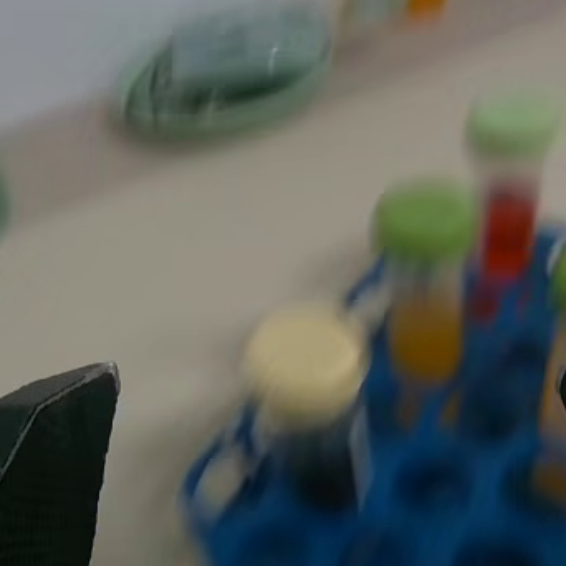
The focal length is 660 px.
**Confirm or deny: the green cap at pixel <422, 217> is wider than 2 cm.**
Yes.

**Depth to the green cap at pixel <422, 217>, please. [cm]**
I'd estimate 21.5 cm.

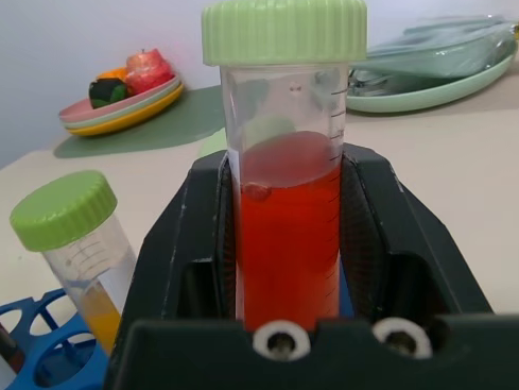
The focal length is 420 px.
**Depth to the green cap at pixel <63, 210>, please. [cm]**
I'd estimate 13.2 cm.

